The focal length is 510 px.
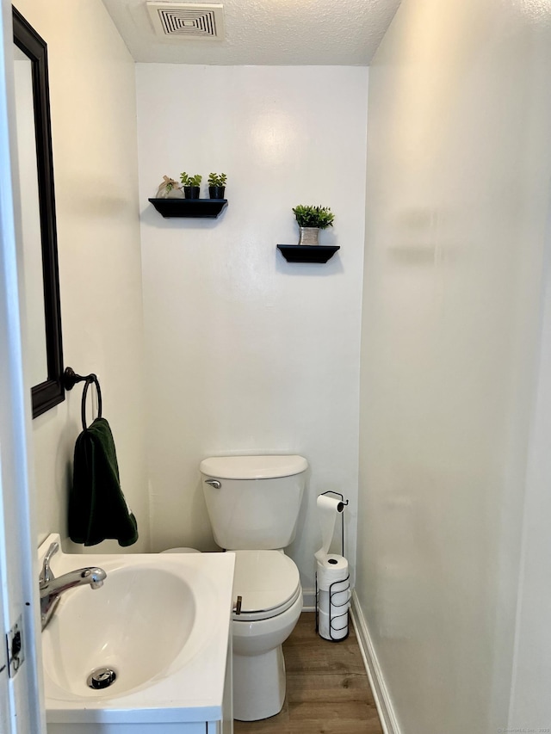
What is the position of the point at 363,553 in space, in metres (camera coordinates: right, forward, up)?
(0.40, 2.31, -0.85)

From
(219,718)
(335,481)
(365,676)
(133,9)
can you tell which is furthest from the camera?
(335,481)

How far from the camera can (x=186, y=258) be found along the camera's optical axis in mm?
2252

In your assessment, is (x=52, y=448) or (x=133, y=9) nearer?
(x=52, y=448)

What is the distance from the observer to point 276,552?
217cm

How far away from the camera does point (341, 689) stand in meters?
1.99

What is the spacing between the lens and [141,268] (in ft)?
7.34

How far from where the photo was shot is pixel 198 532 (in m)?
2.42

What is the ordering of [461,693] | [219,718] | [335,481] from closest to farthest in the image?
1. [219,718]
2. [461,693]
3. [335,481]

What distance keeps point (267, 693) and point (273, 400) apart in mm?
1159

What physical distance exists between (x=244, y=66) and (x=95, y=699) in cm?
226

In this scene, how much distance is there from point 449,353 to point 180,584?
88cm

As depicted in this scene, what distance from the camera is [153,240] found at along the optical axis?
2.23 metres

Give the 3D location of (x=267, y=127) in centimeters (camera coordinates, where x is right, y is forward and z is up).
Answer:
(-4, 221, 104)

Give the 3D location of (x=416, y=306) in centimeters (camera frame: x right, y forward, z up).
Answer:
(43, 155, 18)

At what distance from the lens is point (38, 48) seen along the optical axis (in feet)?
3.76

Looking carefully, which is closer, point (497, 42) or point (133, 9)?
point (497, 42)

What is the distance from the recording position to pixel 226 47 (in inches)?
78.7

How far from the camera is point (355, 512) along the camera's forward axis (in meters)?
2.45

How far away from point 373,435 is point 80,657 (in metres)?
1.35

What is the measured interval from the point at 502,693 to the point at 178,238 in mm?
1933

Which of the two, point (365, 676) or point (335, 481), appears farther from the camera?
point (335, 481)

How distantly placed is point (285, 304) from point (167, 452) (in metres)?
0.87
